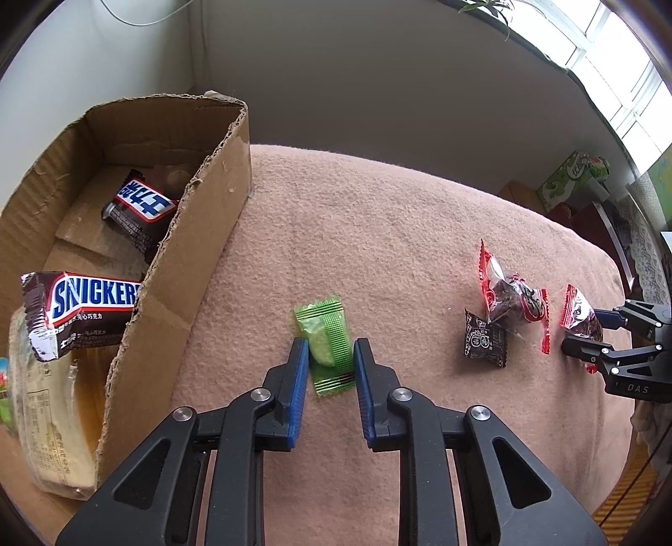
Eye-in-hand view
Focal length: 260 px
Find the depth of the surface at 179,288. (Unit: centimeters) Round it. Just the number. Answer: 9
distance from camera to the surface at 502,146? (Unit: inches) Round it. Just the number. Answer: 21
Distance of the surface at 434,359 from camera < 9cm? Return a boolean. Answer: false
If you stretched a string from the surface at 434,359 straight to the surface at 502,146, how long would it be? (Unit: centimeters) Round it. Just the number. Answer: 73
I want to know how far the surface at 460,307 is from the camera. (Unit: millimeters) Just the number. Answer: 149
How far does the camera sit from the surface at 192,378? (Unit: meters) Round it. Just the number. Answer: 0.11
